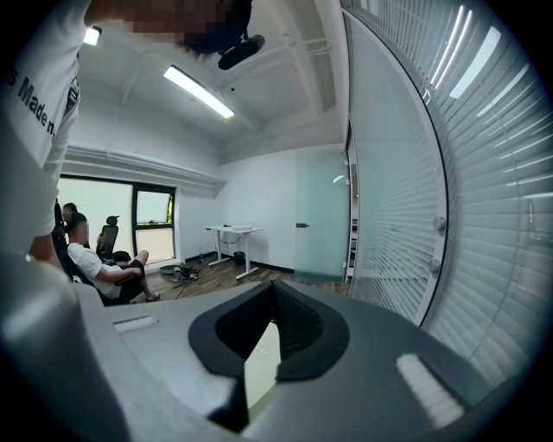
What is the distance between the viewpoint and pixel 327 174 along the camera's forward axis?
2013 mm

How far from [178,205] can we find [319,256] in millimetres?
2961

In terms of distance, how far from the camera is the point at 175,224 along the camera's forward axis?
247.8 cm

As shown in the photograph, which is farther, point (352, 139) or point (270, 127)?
point (270, 127)

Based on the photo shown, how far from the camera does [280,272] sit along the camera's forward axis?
2.42m

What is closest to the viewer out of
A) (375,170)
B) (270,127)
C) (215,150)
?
(375,170)

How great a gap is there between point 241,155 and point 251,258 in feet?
7.86

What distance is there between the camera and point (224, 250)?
315.2cm

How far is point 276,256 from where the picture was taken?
2509 mm

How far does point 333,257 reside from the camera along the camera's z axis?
2.01 m

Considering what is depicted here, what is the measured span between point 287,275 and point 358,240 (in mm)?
1541

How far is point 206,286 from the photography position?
182.1cm

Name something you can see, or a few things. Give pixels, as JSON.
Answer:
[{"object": "white desk", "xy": [232, 231]}]

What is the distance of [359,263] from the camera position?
0.99m

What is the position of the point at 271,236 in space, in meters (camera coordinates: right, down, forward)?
(-0.048, 0.350, 2.527)

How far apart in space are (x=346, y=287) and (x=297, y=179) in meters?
1.97

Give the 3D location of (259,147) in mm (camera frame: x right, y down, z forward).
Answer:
(-323, -1583, 2691)
